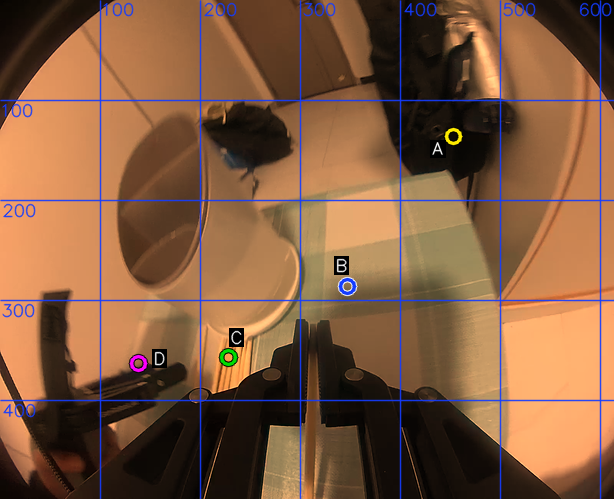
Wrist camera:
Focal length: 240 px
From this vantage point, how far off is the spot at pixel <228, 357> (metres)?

0.202 m

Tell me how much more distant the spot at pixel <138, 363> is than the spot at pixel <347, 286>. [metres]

0.043 m

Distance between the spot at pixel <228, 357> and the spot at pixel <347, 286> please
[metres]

0.129 m

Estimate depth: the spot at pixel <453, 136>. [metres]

0.257 m

